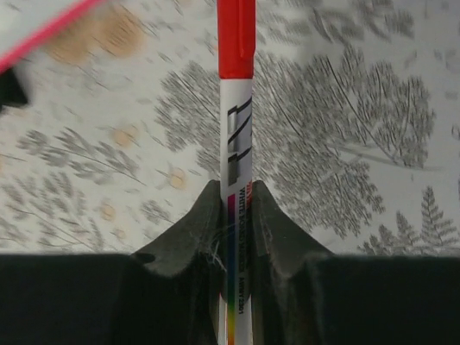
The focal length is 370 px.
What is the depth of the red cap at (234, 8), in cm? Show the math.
Real size ≈ 1.1 cm
Edges: (217, 9), (255, 8)
Apparent size = sqrt((255 - 217)^2 + (9 - 8)^2) = 38 px
Distance = focal length * real size / apparent size = 370 * 1.1 / 38 = 10.7 cm
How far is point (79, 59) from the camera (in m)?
0.24
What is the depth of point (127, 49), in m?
0.23
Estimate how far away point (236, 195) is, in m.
0.12
